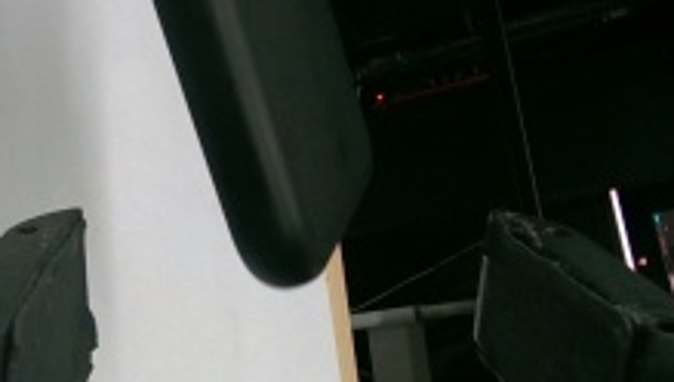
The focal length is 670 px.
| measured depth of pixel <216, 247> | 32.8 cm. |
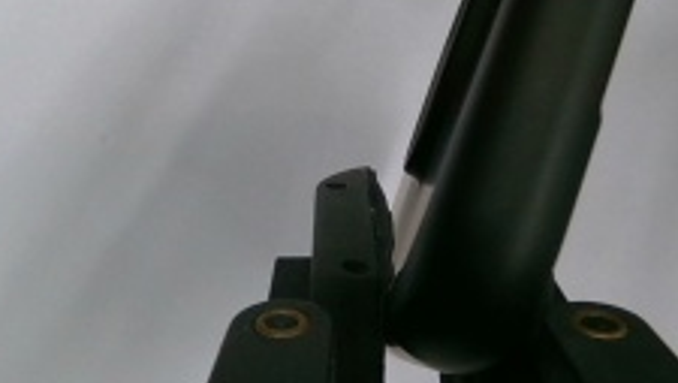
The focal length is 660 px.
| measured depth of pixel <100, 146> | 23.5 cm. |
